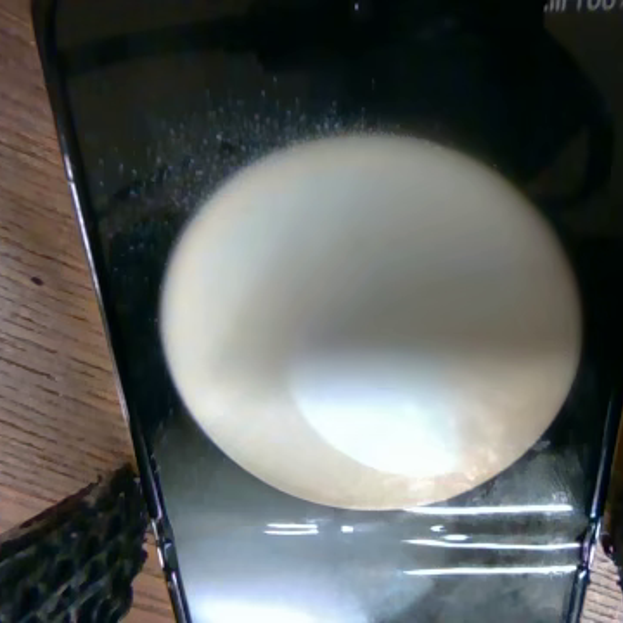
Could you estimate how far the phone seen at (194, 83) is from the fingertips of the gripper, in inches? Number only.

2.8

